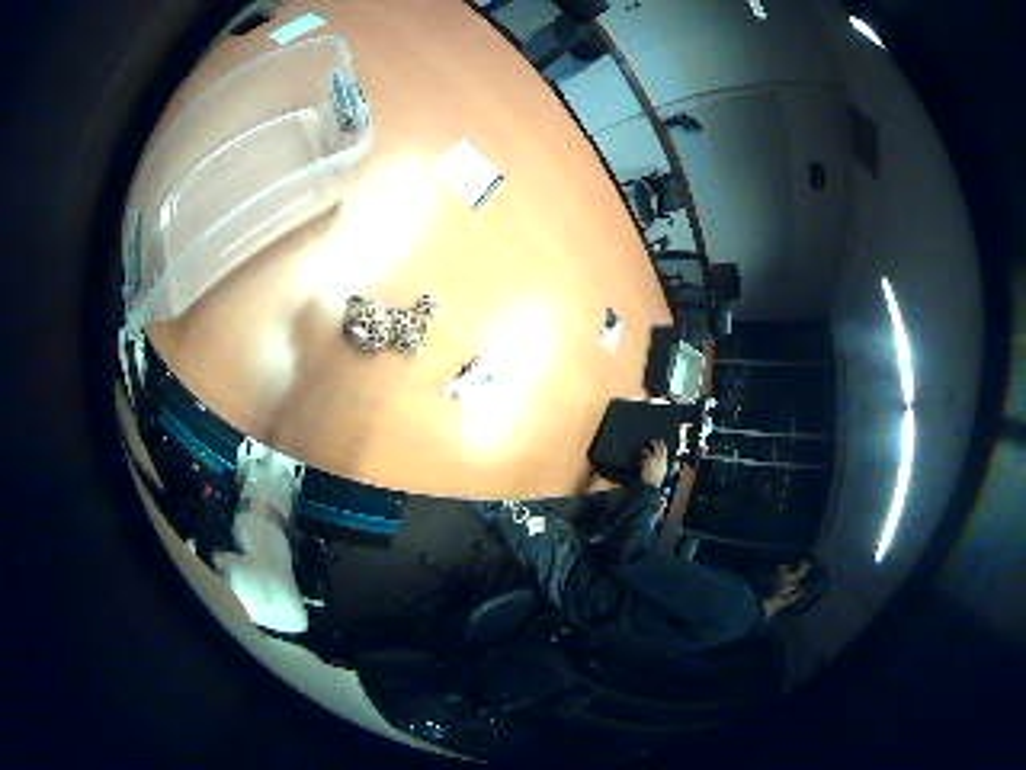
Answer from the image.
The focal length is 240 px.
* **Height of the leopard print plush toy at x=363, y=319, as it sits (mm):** 76
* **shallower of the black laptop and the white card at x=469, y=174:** white card
